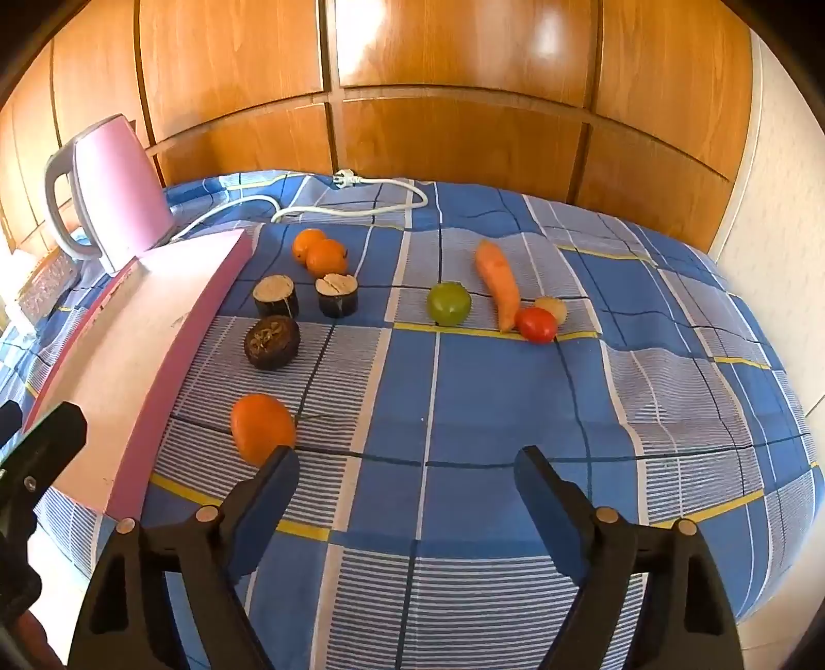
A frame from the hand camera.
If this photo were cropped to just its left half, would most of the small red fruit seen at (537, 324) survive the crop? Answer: No
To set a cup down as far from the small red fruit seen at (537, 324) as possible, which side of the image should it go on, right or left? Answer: Left
